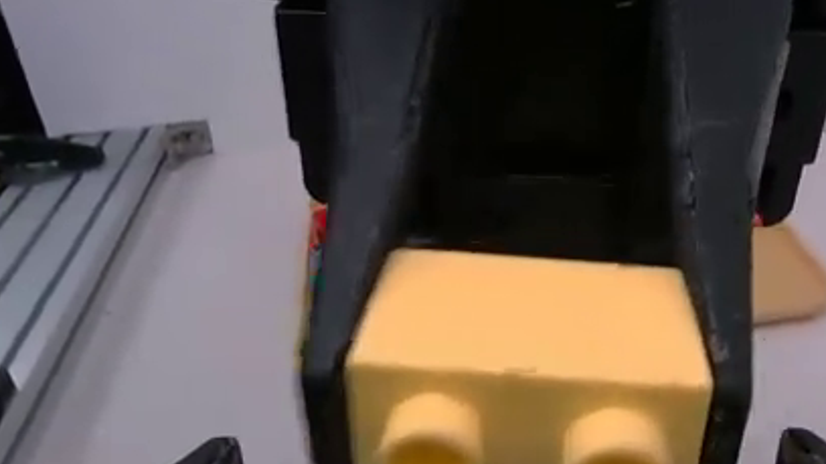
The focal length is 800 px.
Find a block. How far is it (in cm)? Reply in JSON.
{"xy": [529, 396], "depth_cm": 6.6}
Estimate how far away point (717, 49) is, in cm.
9.8
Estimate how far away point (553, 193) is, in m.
0.14
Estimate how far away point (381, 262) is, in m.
0.08
